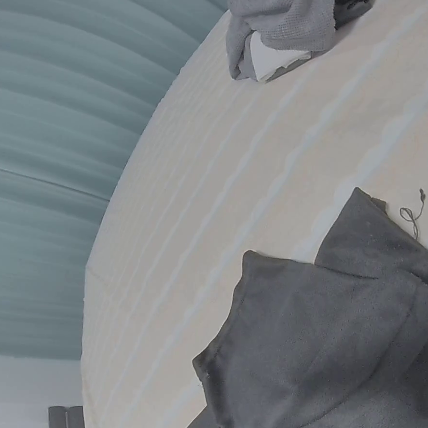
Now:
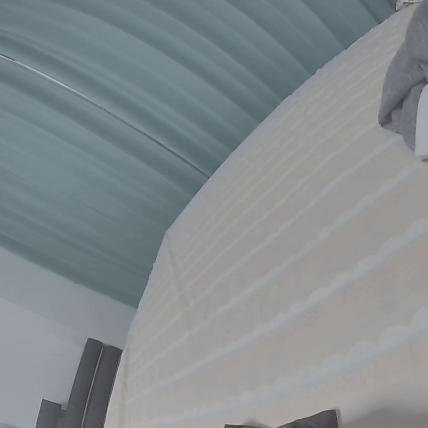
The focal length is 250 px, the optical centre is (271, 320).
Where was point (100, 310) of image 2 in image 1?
[50, 376]
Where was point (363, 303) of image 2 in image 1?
[249, 181]
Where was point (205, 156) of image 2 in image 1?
[101, 181]
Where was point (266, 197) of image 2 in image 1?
[161, 174]
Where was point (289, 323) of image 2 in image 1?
[203, 233]
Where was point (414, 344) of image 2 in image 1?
[290, 176]
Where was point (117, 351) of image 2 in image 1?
[82, 409]
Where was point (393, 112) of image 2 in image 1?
[239, 64]
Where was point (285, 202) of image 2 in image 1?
[177, 167]
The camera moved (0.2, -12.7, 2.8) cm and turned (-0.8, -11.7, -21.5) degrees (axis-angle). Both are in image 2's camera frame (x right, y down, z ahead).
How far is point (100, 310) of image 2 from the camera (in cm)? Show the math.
Same point in image 1: (50, 376)
Lens distortion: too large to triangulate
Estimated depth ≈ 214.9 cm
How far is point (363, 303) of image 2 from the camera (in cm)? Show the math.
Same point in image 1: (249, 181)
Lens distortion: too large to triangulate
Estimated depth ≈ 21.3 cm
